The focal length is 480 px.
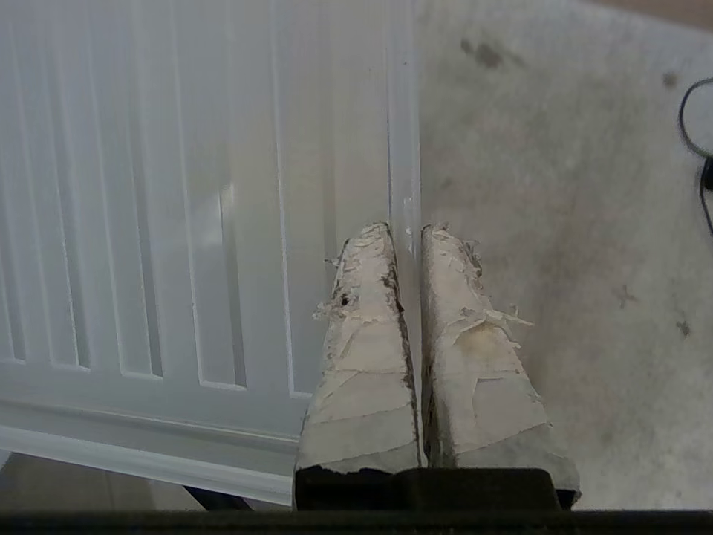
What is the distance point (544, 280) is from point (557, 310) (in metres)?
0.04

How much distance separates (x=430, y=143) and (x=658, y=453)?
0.51 metres

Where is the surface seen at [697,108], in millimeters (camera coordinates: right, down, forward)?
(507, -236, 697)

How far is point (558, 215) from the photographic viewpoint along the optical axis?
2.173 ft

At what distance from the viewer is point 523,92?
720 mm

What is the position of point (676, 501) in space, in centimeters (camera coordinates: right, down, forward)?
(39.9, 29.3, 58.4)

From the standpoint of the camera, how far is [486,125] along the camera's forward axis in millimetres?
709

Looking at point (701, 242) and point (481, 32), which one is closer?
point (701, 242)

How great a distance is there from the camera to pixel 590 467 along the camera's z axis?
57.7 centimetres

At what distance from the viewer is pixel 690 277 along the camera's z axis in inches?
24.88

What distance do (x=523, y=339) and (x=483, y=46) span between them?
461 mm

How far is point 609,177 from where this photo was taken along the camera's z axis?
2.210 feet

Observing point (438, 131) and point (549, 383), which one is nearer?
point (549, 383)

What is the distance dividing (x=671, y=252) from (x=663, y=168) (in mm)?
126

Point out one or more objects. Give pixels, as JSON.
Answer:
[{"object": "ribbed lid", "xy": [111, 186]}]

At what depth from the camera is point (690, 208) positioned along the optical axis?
657 millimetres

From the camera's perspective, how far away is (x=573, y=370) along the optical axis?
60.5 centimetres

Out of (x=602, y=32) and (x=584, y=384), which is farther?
(x=602, y=32)
